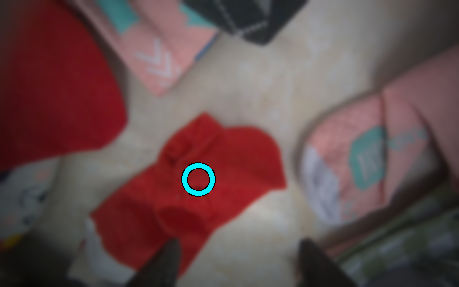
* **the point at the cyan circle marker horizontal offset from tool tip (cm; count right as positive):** -2.8
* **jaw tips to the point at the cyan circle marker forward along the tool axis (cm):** 3.8
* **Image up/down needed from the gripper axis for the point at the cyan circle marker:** up
